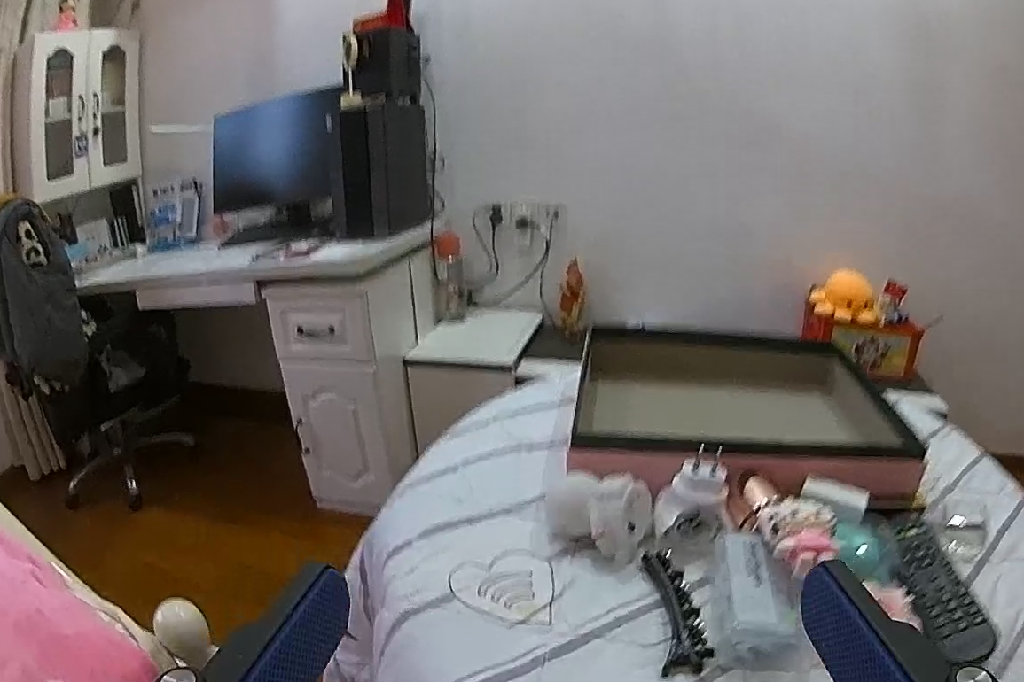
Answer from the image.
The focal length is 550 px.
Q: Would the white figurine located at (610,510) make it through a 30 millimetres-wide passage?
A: no
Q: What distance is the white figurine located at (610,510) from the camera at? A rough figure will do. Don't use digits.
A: three hundred thirty-five millimetres
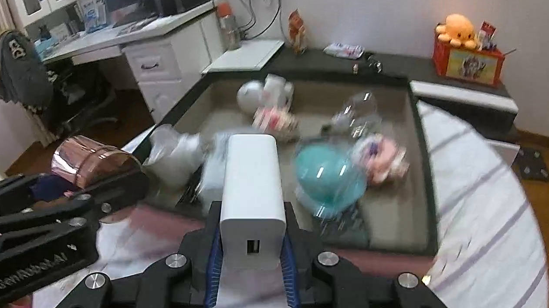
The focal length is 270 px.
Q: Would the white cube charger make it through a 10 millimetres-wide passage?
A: no
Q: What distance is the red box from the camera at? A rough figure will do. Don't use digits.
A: eight hundred sixteen millimetres
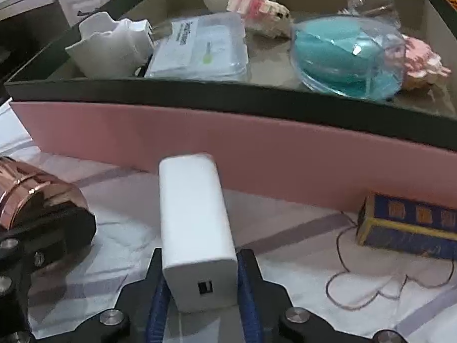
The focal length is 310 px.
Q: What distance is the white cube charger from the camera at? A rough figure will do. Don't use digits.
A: eighty-nine millimetres
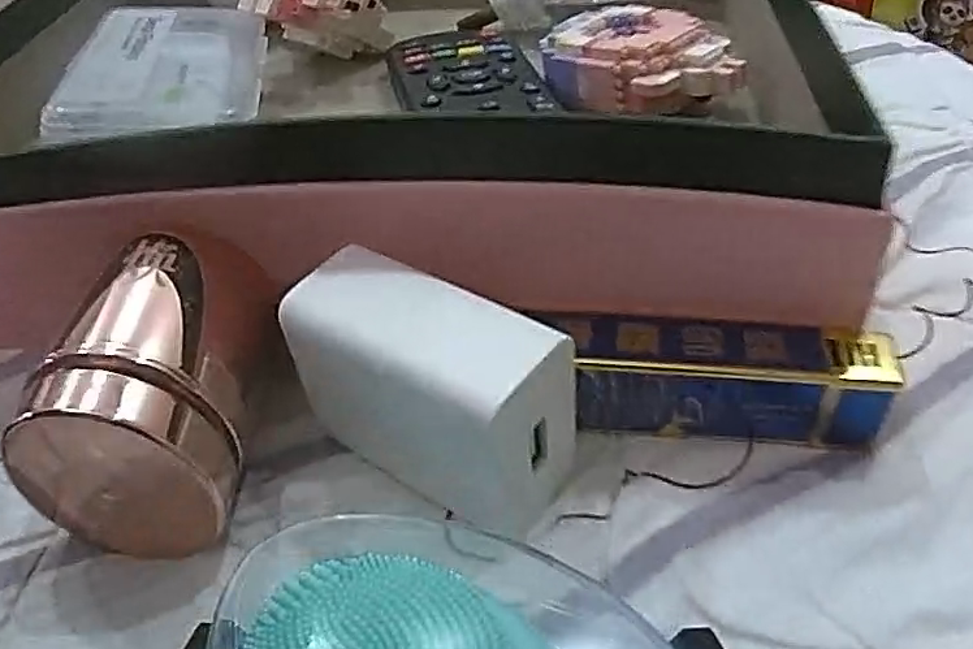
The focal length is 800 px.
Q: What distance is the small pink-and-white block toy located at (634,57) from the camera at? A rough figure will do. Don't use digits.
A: two hundred eight millimetres
